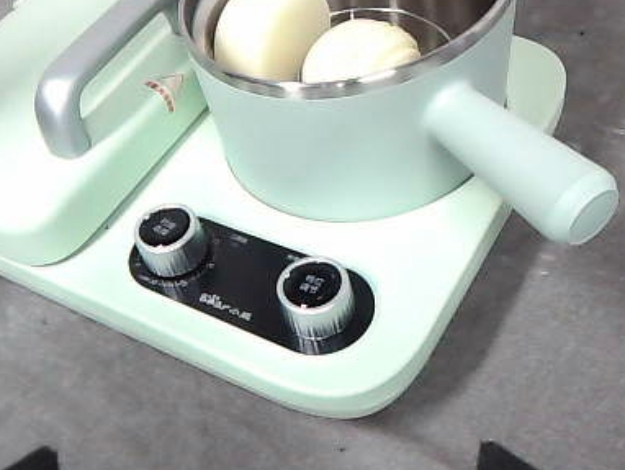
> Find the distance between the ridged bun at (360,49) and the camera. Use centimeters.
Around 35.5 cm.
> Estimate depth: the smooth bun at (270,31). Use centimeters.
The smooth bun at (270,31) sits about 37.3 cm away.
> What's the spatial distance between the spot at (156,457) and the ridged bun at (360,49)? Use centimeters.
That's roughly 22.3 cm.
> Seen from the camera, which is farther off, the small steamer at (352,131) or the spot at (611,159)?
The spot at (611,159) lies farther out.
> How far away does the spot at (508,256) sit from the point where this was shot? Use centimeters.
Close to 41.3 cm.
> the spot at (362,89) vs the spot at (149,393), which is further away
The spot at (149,393), it's more distant.
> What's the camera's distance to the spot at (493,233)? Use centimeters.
Close to 37.1 cm.
